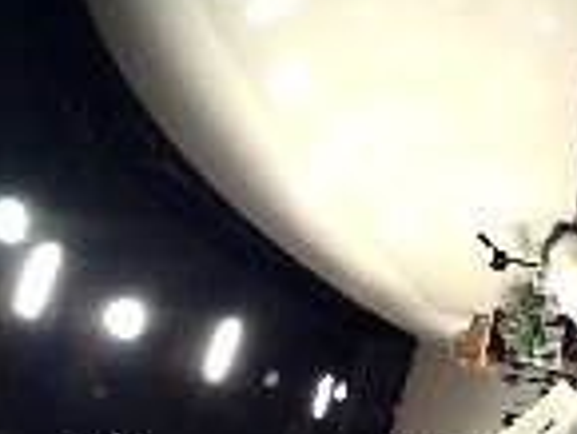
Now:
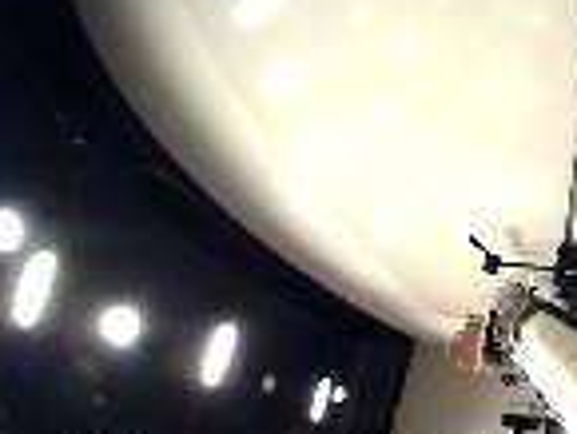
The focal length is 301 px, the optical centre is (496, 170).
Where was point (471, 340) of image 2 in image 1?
[475, 340]
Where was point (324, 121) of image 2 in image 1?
[333, 119]
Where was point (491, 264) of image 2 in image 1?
[498, 261]
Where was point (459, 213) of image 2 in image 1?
[464, 211]
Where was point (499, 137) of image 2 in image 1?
[507, 135]
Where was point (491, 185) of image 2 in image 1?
[498, 183]
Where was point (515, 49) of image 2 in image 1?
[524, 49]
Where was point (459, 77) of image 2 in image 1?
[469, 76]
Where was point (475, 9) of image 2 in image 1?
[486, 10]
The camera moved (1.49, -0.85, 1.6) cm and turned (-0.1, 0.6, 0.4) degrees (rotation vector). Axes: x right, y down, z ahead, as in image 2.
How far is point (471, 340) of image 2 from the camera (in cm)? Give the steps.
Match in image 1: (475, 340)
Lens distortion: too large to triangulate
Depth by eye ≈ 241.0 cm
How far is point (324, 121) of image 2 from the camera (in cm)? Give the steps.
Match in image 1: (333, 119)
Lens distortion: too large to triangulate
Depth by eye ≈ 98.7 cm
